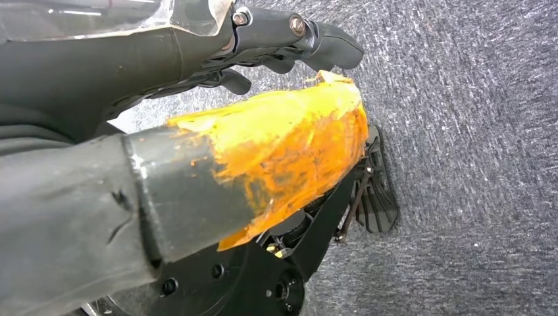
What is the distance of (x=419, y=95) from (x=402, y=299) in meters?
0.601

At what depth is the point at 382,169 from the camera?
82.4cm

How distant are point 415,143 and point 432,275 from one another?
0.371 m

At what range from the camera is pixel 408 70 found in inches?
33.23

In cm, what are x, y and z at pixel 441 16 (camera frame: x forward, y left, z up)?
(79.6, -46.0, 39.3)

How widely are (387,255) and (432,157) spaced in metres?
0.323

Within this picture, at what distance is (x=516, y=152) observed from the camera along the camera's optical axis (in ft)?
2.249

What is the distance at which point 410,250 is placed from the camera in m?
0.818

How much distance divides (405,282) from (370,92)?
58.6cm

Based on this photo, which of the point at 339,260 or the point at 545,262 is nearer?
the point at 545,262

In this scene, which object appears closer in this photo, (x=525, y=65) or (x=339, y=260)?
(x=525, y=65)

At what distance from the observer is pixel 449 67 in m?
0.780

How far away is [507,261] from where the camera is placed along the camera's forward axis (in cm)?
69.0

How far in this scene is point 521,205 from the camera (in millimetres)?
676

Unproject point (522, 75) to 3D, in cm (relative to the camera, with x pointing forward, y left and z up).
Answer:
(69.0, -59.8, 19.7)

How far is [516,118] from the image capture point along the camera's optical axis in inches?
27.13

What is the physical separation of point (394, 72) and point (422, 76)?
81 millimetres

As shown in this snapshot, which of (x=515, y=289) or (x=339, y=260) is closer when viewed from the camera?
(x=515, y=289)

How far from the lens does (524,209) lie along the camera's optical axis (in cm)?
67.4

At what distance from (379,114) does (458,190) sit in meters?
0.308

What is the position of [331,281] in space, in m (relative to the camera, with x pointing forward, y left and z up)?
(0.966, -0.179, -0.430)
